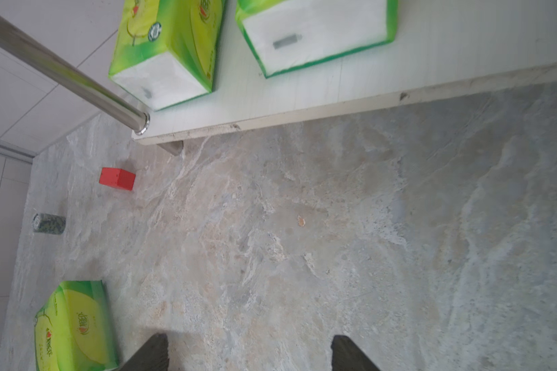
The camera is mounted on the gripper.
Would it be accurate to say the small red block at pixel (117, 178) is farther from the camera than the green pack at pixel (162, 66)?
Yes.
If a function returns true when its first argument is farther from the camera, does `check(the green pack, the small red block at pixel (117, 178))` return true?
No.
